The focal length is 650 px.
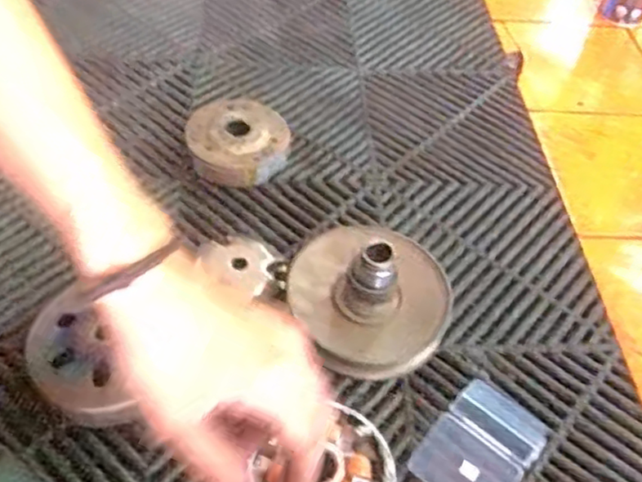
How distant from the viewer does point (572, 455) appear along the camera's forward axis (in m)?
0.52

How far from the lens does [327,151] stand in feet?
2.36

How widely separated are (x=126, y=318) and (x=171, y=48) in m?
0.57

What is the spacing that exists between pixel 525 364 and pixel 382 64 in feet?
1.44

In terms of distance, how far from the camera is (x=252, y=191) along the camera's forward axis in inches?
26.53

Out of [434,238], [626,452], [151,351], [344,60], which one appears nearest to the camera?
[151,351]

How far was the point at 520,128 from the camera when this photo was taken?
77.1 centimetres

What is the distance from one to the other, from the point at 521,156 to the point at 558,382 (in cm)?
28.7

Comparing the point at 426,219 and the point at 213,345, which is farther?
the point at 426,219

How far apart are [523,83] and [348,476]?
566 millimetres

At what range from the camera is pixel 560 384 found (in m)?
0.56

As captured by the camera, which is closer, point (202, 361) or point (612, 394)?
point (202, 361)

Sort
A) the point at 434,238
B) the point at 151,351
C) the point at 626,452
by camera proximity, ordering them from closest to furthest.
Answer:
the point at 151,351 < the point at 626,452 < the point at 434,238

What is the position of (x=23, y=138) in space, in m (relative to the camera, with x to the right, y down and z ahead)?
(-0.144, -0.049, 0.316)

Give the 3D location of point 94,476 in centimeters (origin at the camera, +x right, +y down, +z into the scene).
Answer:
(-16.5, 17.1, 47.6)

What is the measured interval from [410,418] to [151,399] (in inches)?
10.45

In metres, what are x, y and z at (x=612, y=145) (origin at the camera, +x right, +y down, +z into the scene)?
(0.348, -0.114, 0.784)

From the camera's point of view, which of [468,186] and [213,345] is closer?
[213,345]

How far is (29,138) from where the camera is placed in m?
0.32

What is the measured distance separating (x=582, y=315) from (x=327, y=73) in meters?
0.42

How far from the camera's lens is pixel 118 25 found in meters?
0.83

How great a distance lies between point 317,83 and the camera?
31.37 inches

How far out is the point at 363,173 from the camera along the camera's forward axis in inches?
27.64
